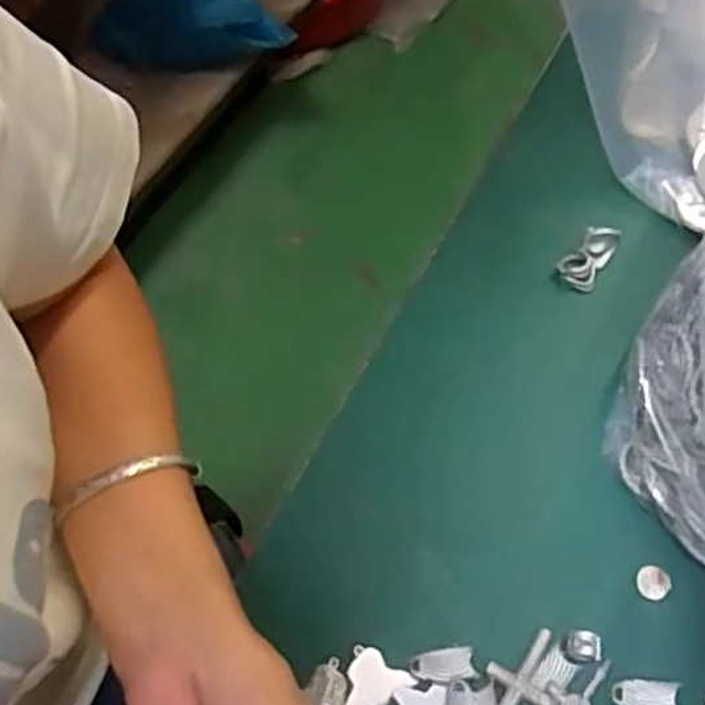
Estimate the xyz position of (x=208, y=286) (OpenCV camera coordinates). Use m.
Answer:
(-0.232, -0.109, 1.346)

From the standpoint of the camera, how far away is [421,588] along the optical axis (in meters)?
0.40

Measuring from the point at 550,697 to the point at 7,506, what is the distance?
0.25 m

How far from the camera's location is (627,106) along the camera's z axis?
0.52m

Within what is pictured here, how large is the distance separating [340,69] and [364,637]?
4.188 feet

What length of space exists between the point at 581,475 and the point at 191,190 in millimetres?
1099

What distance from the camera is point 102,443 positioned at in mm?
384

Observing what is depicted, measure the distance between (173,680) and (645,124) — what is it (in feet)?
1.40

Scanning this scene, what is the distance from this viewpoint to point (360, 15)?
4.682 feet

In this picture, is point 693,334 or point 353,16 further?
point 353,16

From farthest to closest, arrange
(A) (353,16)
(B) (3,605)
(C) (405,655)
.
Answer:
(A) (353,16), (C) (405,655), (B) (3,605)

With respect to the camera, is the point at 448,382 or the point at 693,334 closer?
the point at 693,334

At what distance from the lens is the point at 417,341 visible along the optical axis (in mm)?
460

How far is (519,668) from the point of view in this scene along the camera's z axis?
0.38 meters

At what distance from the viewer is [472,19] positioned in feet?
5.07

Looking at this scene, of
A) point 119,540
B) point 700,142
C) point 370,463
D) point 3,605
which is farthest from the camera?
point 700,142

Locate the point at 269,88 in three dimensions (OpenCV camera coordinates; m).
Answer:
(-0.153, -0.489, 1.501)

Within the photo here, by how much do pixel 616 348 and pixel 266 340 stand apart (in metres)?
0.90

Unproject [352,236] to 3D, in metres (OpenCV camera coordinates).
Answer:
(0.001, -0.188, 1.317)

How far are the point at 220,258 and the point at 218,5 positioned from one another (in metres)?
0.39

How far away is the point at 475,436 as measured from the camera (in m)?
0.44

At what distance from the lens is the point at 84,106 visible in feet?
1.05
